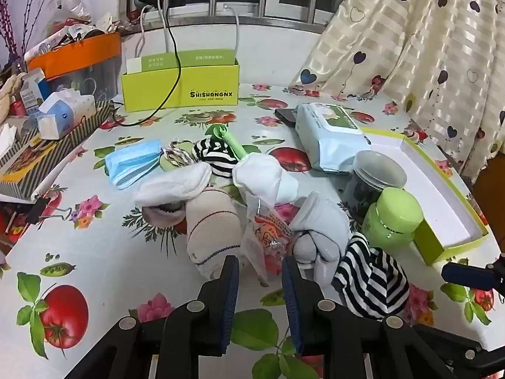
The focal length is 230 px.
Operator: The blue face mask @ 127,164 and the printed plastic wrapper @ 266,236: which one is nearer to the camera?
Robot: the printed plastic wrapper
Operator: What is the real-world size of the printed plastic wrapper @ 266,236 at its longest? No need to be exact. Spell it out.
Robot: sixty-six millimetres
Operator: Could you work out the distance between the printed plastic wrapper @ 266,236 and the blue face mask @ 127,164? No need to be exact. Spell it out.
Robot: two hundred six millimetres
